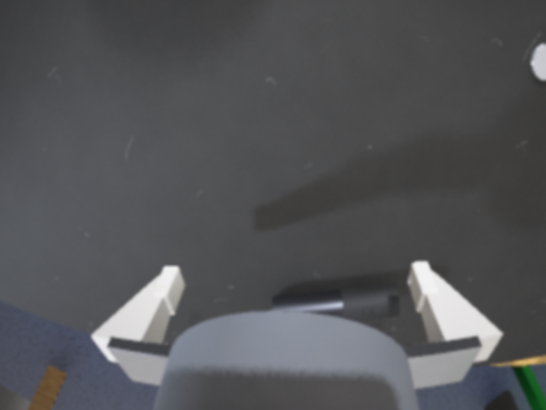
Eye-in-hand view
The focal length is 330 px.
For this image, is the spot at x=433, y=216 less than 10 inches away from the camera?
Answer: Yep.
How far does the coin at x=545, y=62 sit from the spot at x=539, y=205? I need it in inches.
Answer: 3 inches.
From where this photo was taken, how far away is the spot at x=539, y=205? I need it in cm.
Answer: 15 centimetres.
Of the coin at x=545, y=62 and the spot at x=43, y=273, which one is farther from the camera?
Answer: The spot at x=43, y=273.
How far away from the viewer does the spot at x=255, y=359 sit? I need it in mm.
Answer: 67 millimetres.
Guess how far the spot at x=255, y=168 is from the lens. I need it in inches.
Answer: 6 inches.
